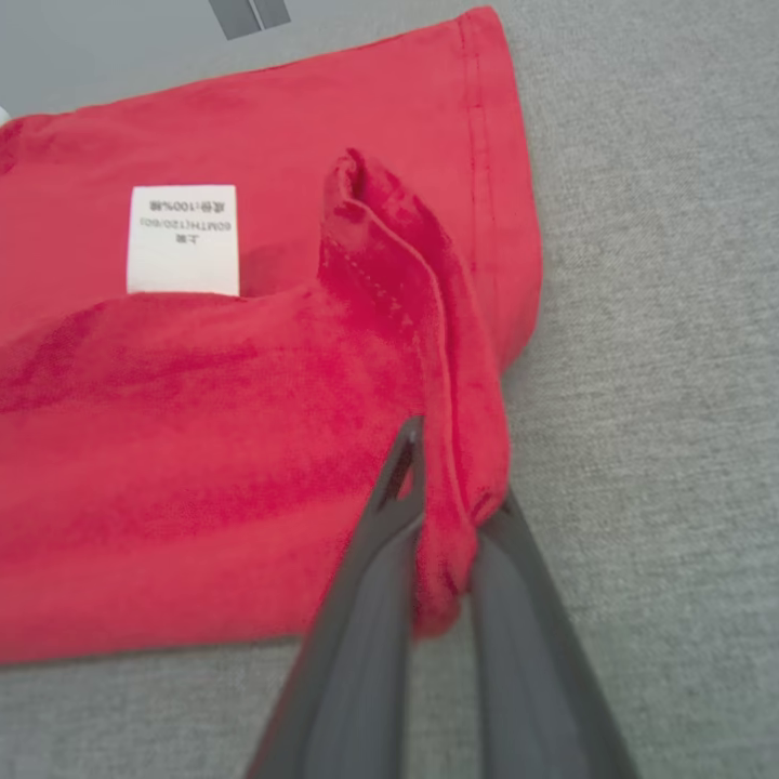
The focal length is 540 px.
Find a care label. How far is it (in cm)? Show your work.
Location: (184, 220)
Edge pixels: (129, 240), (237, 240)
Span in the image = 237 − 129 = 108 px
Actual span ≈ 2.7 cm
Depth = focal length × actual span / span in the image = 540 × 2.7 / 108 = 13.5 cm
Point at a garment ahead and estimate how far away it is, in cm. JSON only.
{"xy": [54, 463], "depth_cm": 13.1}
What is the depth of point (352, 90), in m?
0.207
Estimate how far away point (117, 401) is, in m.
0.138
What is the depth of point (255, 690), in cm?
10.4
